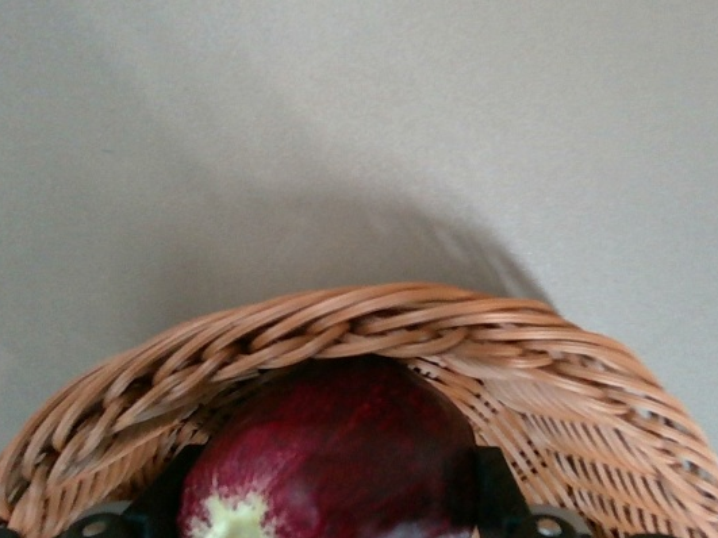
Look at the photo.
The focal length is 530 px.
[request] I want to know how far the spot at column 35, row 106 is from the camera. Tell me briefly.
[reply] The camera is 166mm from the spot at column 35, row 106.
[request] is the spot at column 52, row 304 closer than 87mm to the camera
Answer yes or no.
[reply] No.
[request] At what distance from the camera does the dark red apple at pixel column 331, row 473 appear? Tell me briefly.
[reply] Somewhere near 116mm.
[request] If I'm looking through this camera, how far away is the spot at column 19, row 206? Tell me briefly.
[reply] I'd estimate 174mm.
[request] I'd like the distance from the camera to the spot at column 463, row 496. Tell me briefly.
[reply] Approximately 132mm.
